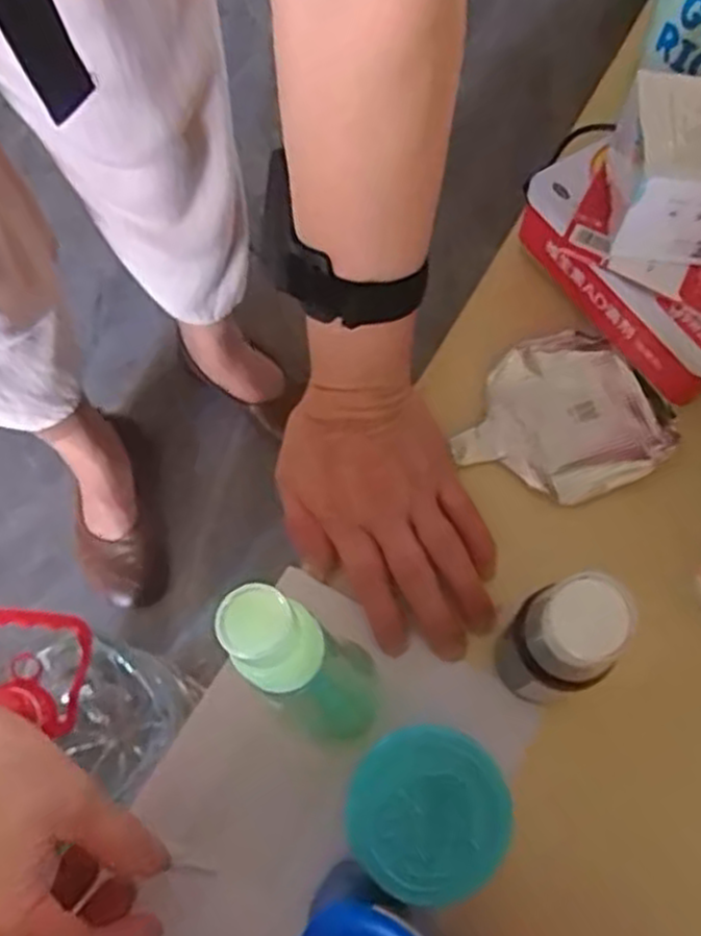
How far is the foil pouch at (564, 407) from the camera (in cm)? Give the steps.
Endpoints: (488, 373), (653, 470)
Real size ≈ 10.5 cm
Size in pixels = √((653 - 488)² + (470 - 373)²) = 191 px
Focal length ≈ 800 px
Distance = focal length × real size / size in pixels = 800 × 10.5 / 191 = 44.0 cm
